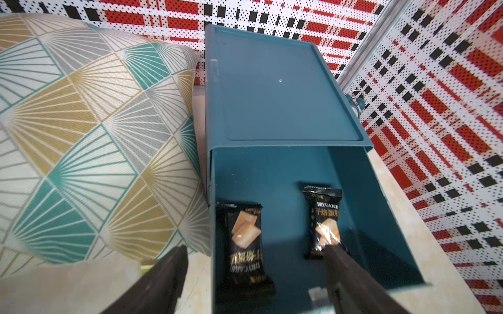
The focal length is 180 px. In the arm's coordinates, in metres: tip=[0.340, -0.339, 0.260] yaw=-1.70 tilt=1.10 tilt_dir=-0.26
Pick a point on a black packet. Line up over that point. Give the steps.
Black packet: at (247, 282)
Going straight down, the gripper lands at: (233, 267)
Offset right in the picture ≈ 0.013 m
Offset up in the picture ≈ -0.010 m
Picture right, in the arm's axes = (cos(yaw), sin(yaw)) = (cos(-1.70), sin(-1.70)) = (-0.129, -0.992)
Picture up, in the arm's axes = (-sin(yaw), cos(yaw)) = (0.992, -0.129)
Move = offset right × picture right + offset up × picture up = 0.013 × (-0.129, -0.992) + (-0.010) × (0.992, -0.129) = (-0.012, -0.012) m
New position = tip + move = (0.340, -0.339) + (-0.012, -0.012) = (0.328, -0.351) m
Length of the move = √((-0.012)² + (-0.012)²) = 0.017 m
Lined up to begin with (within 0.02 m)? 0.017 < 0.02, so yes
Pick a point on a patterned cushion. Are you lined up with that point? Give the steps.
Patterned cushion: at (102, 191)
Going straight down, the gripper lands at: (233, 267)
Offset right in the picture ≈ -0.146 m
Offset up in the picture ≈ 0.069 m
Picture right, in the arm's axes = (cos(yaw), sin(yaw)) = (cos(-1.70), sin(-1.70)) = (-0.129, -0.992)
Picture up, in the arm's axes = (-sin(yaw), cos(yaw)) = (0.992, -0.129)
Move = offset right × picture right + offset up × picture up = -0.146 × (-0.129, -0.992) + 0.069 × (0.992, -0.129) = (0.087, 0.136) m
New position = tip + move = (0.340, -0.339) + (0.087, 0.136) = (0.427, -0.203) m
Length of the move = √(0.087² + 0.136²) = 0.161 m
Lined up (within 0.02 m)? 0.161 ≥ 0.02, so no
